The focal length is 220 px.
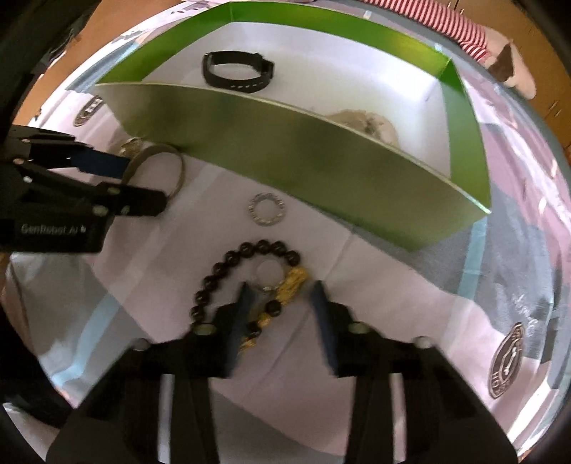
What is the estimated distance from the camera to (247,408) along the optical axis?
0.10 metres

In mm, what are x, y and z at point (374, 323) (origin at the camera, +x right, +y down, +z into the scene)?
(57, 56, 119)

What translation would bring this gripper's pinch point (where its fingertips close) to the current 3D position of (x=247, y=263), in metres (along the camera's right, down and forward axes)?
(-0.022, -0.018, 0.002)

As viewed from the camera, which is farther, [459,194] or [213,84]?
[213,84]

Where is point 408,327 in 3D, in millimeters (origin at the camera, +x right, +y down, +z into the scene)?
(82, 61, 117)

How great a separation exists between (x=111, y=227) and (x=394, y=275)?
0.691ft

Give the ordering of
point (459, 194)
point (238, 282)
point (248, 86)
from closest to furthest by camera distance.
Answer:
point (459, 194)
point (238, 282)
point (248, 86)

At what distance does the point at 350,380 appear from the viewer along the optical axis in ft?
0.35

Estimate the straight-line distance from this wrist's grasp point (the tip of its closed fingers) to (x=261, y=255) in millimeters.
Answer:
27

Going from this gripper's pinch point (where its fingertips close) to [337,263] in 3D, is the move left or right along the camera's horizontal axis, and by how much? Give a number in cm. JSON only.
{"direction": "right", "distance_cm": 3.3}

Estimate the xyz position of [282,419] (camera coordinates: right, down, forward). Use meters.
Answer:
(0.000, 0.114, 0.099)

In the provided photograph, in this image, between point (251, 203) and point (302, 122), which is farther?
point (251, 203)

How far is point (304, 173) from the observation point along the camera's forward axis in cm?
11.4

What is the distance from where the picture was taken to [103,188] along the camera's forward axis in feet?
0.26

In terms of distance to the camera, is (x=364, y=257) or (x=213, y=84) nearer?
(x=364, y=257)

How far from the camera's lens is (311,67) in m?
0.20

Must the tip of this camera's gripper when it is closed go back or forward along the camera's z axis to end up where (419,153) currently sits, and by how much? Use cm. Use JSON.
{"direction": "forward", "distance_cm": 3.0}

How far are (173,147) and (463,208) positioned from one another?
0.19 meters

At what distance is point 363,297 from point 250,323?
2.71 inches

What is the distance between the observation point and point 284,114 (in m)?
0.08

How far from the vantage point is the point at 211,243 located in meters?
0.13

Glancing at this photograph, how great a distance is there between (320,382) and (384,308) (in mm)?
61

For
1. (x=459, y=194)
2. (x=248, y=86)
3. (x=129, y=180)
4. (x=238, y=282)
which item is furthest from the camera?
(x=248, y=86)

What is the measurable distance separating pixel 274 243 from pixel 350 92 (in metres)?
0.17

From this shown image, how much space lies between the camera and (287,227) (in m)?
0.14

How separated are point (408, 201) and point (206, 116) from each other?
11.1 centimetres

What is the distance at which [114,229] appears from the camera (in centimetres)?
13.5
